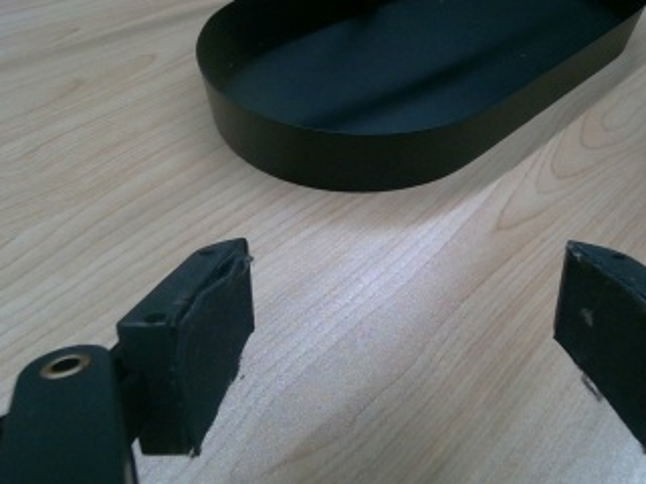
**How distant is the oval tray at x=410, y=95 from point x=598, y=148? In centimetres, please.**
9.7 cm

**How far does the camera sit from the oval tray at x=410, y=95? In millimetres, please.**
230 mm

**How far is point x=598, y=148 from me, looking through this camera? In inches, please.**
7.8 in

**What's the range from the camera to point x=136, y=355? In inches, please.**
2.7 in

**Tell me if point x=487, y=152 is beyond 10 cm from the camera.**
yep

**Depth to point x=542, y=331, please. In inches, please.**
5.5 in

